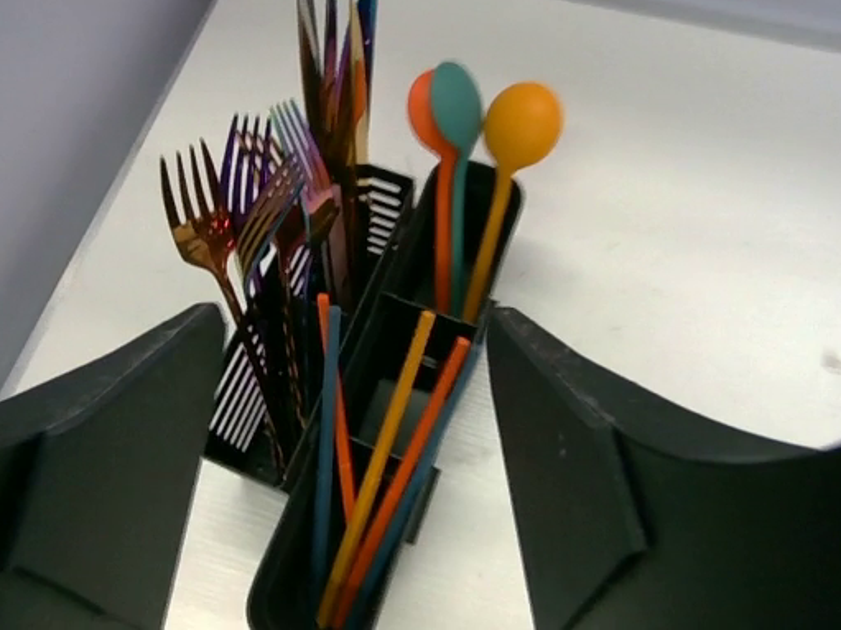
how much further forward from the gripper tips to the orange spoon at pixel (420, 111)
17.1 cm
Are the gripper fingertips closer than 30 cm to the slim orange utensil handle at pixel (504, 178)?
Yes
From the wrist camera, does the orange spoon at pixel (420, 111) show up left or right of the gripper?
Right
